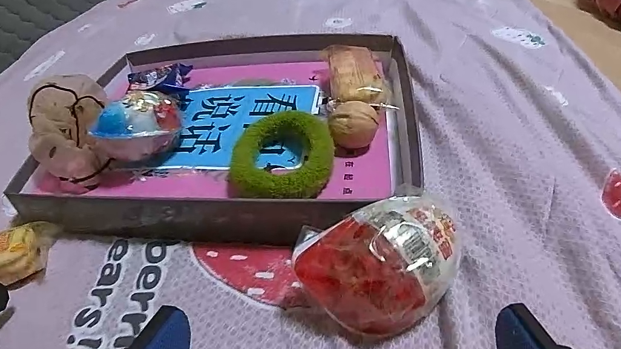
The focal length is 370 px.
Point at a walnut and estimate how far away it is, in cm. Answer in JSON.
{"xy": [354, 123], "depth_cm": 23.8}
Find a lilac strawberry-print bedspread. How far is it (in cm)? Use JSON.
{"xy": [500, 153], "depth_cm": 24.6}
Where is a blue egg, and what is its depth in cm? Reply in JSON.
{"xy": [137, 129], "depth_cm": 22.2}
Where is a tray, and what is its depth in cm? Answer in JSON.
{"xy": [203, 210], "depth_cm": 19.0}
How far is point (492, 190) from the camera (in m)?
0.221
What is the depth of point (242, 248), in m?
0.203
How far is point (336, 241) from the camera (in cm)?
15.2
